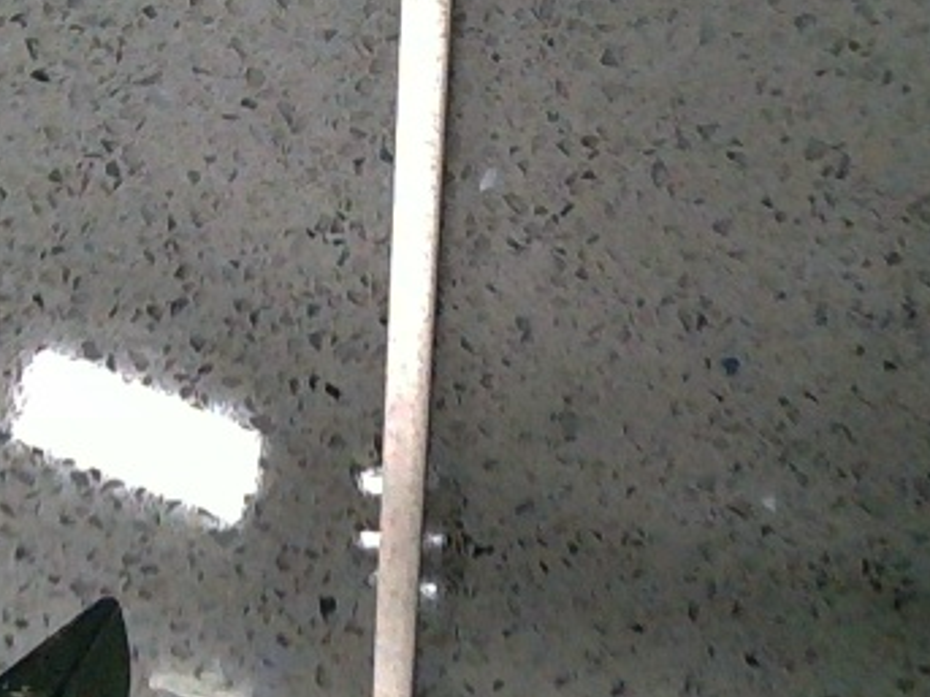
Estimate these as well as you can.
Lateral shift needed to align the end effector with the chopstick at 410,324? Answer in a sentence.

Taken left-right from the claw, the chopstick at 410,324 is located 16 mm left.

From the fingertips, how far forward (along the gripper axis) is the chopstick at 410,324? Answer in a sentence.

Along the tool axis, the chopstick at 410,324 sits beyond the tool tip by 64 mm.

